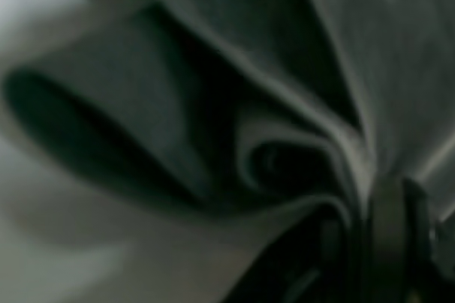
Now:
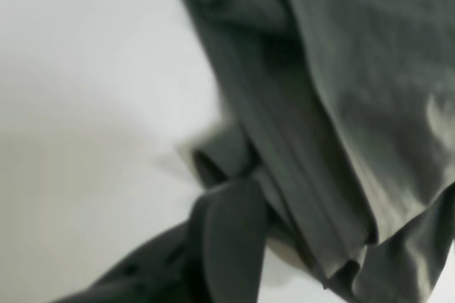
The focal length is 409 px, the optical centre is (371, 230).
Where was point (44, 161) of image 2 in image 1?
out of view
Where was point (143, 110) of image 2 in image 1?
out of view
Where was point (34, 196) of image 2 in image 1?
out of view
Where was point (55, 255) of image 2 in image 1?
out of view
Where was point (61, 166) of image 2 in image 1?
out of view
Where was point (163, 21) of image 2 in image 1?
out of view
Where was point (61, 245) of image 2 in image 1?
out of view
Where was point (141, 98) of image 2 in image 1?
out of view
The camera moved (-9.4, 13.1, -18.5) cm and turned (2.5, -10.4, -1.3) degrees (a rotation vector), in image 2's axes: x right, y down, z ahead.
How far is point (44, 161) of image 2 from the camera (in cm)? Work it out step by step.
Same point in image 1: out of view, so can't triangulate
Depth by eye: about 18.5 cm
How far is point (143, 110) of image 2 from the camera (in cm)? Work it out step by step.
Same point in image 1: out of view, so can't triangulate
Depth by eye: about 20.1 cm
